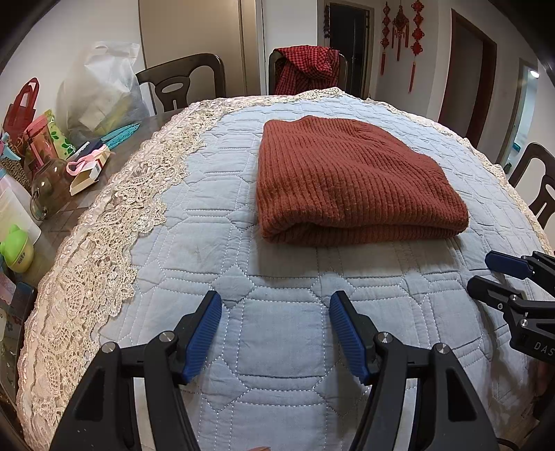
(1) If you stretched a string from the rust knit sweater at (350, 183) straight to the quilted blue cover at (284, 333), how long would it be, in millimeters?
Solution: Approx. 98 mm
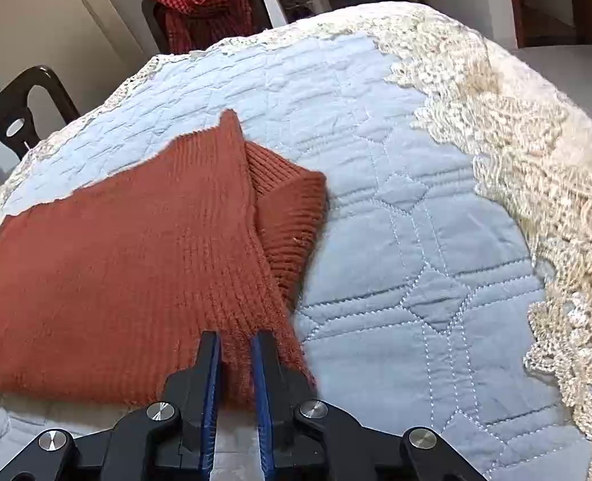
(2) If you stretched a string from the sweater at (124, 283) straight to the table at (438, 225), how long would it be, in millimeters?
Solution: Approx. 151 mm
